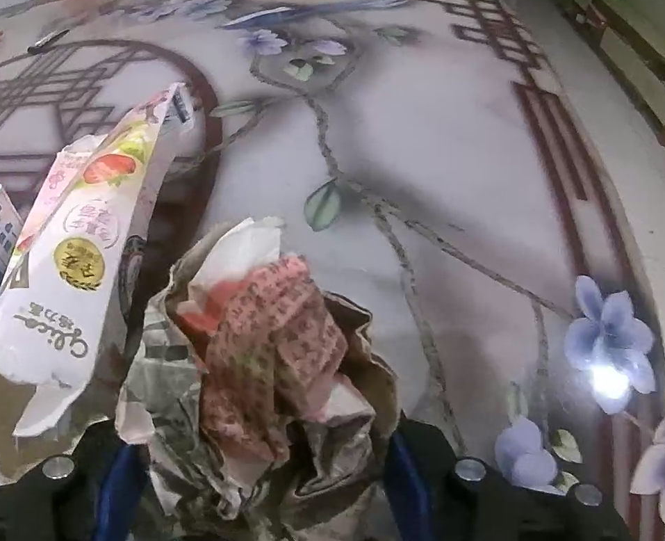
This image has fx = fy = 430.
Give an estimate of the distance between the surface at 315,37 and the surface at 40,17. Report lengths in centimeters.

around 39.7 cm

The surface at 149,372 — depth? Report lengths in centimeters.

around 8.0 cm

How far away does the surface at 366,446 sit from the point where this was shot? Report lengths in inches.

around 3.5 in

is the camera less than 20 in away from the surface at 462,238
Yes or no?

yes

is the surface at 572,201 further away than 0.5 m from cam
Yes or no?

no

